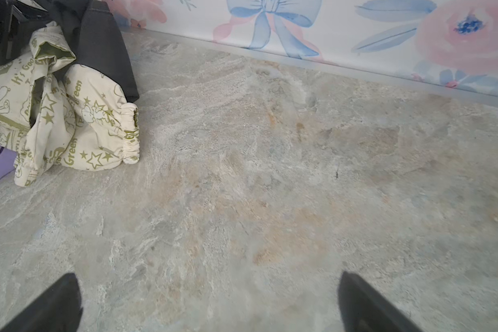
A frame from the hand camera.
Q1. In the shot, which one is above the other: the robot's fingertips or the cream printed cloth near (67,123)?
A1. The cream printed cloth near (67,123).

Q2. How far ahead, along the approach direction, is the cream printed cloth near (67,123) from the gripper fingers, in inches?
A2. 11.9

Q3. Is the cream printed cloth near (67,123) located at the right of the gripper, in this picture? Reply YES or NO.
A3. NO.

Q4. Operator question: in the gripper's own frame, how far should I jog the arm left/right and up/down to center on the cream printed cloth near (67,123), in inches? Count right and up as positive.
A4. [-8.0, -3.2]

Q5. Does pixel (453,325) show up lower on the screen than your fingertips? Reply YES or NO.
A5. YES.

